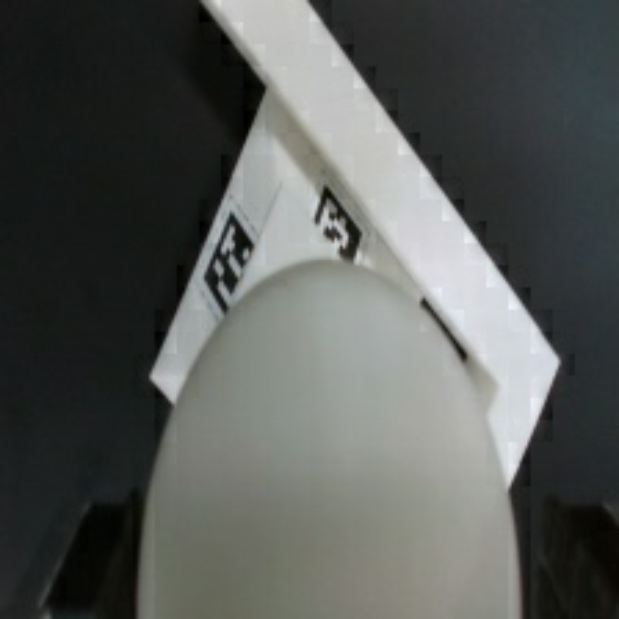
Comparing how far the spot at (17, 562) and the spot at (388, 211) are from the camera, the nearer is the spot at (388, 211).
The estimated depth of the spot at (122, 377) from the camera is 19.3 centimeters.
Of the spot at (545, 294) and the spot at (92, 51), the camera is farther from the spot at (545, 294).
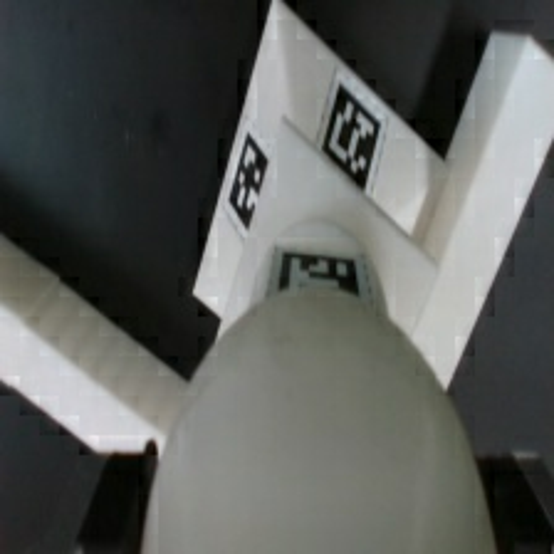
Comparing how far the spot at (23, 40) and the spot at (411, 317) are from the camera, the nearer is the spot at (411, 317).
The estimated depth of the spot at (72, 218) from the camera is 19.3 centimeters.
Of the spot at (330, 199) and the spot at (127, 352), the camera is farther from the spot at (127, 352).
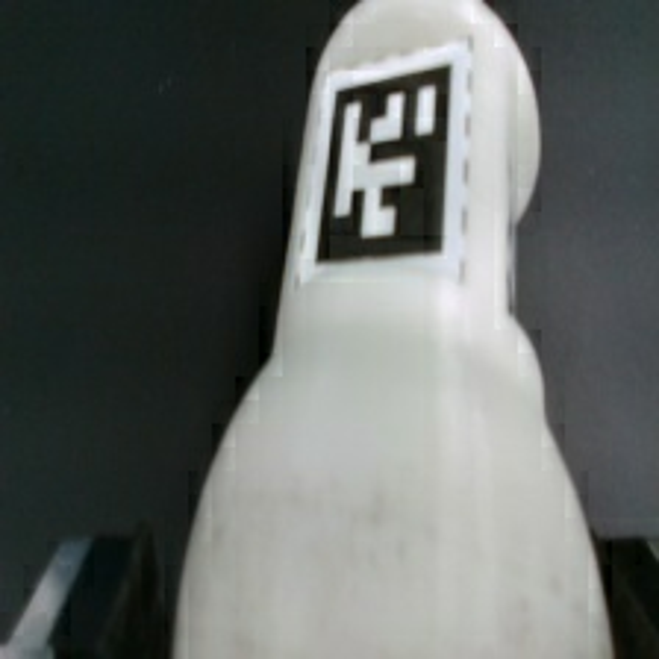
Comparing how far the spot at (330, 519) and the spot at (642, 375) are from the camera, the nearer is the spot at (330, 519).
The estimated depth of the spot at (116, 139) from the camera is 12.1 centimeters.
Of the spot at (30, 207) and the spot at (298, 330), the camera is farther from the spot at (30, 207).
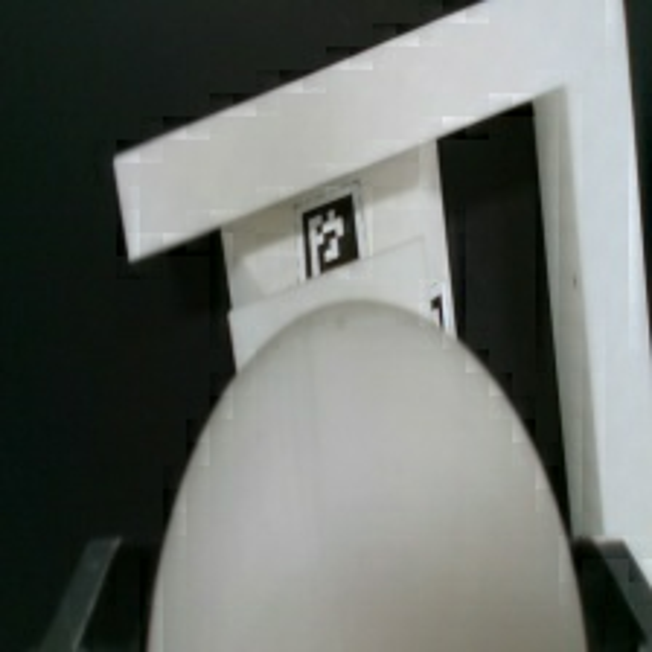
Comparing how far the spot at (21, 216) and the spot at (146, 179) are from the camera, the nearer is the spot at (146, 179).
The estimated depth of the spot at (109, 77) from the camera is 18.7 centimeters.
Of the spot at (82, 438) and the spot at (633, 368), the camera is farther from the spot at (82, 438).
